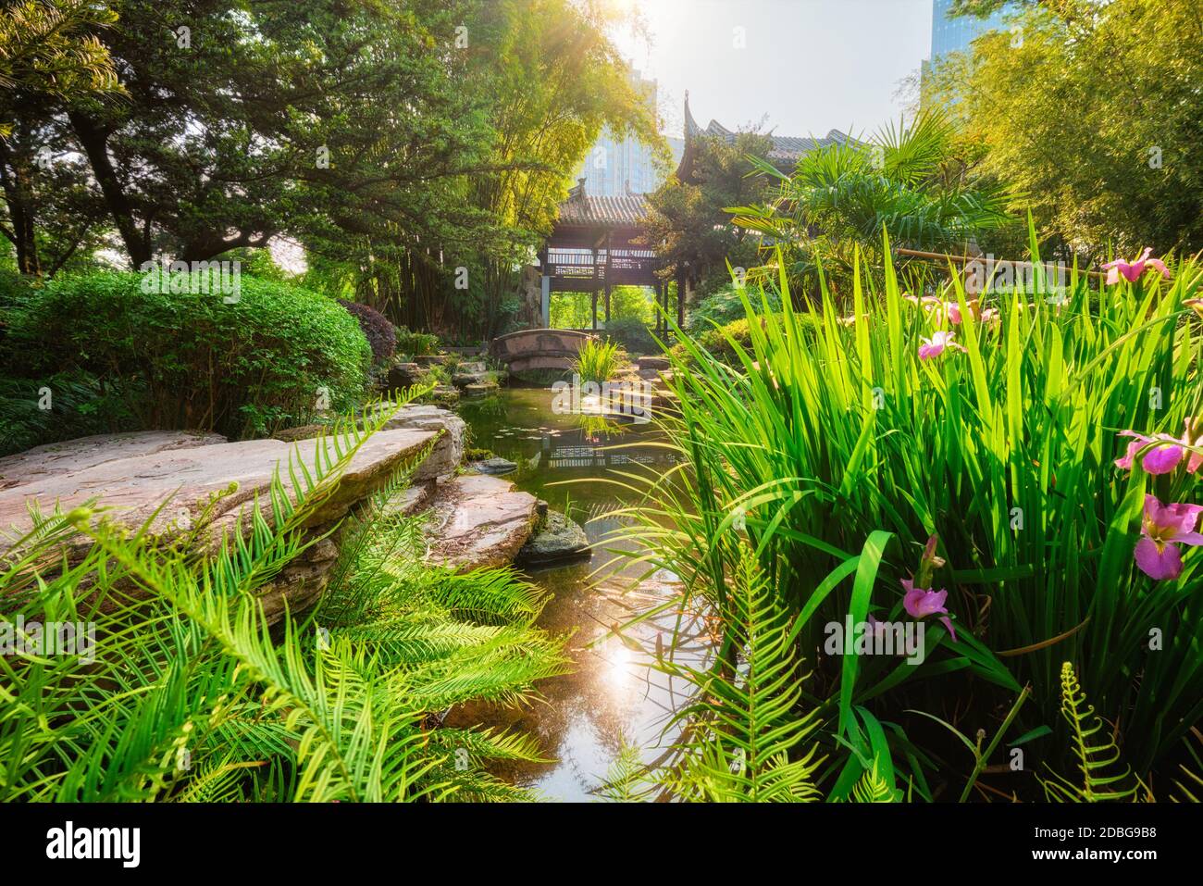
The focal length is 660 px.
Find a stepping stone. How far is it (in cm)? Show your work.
Location: (479, 522)
Opposite edges: (431, 542), (534, 500)
Apparent span = √((534 - 431)² + (542 - 500)²) = 111 px
Actual span ≈ 54.9 cm
Depth = focal length × actual span / apparent span = 660 × 54.9 / 111 = 326.4 cm
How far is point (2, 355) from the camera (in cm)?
399.4
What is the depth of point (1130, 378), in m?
1.41
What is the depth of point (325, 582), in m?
1.92
